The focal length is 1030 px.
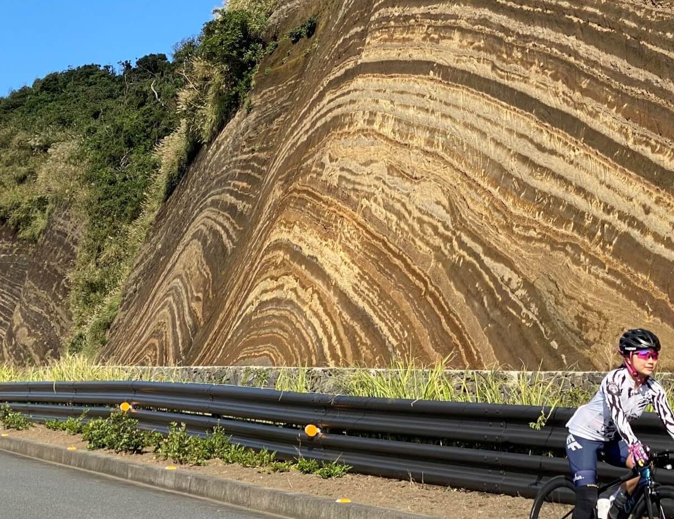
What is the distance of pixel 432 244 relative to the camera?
14.5m

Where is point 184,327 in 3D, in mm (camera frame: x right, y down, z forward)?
(-3421, 1523, 22902)

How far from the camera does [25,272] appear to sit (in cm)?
4259

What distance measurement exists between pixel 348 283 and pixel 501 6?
4.83 m

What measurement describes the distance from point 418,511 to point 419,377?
1.84 meters

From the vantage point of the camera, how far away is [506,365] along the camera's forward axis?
41.8 feet

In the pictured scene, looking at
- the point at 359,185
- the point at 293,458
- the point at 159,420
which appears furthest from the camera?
the point at 359,185

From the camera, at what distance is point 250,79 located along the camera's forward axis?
2720 centimetres

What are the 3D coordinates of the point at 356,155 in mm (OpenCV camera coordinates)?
(310, -1660, 16530)

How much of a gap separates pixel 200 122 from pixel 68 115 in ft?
92.2

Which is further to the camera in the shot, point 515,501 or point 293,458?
point 293,458

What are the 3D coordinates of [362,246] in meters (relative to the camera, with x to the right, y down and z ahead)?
(0.38, -0.20, 15.42)

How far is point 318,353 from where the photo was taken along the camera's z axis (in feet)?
48.9

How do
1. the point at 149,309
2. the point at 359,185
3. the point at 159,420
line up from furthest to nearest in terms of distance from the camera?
the point at 149,309, the point at 359,185, the point at 159,420

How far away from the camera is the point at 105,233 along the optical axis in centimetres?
3612

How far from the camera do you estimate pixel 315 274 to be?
52.4 feet

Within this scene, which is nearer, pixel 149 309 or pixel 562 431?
pixel 562 431

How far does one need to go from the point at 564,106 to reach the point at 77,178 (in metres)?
30.5

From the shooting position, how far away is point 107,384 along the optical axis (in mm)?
14102

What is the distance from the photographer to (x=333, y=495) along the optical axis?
30.9 ft

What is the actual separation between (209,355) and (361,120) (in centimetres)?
520

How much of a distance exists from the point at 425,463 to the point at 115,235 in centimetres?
2823

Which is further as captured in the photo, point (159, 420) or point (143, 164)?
point (143, 164)
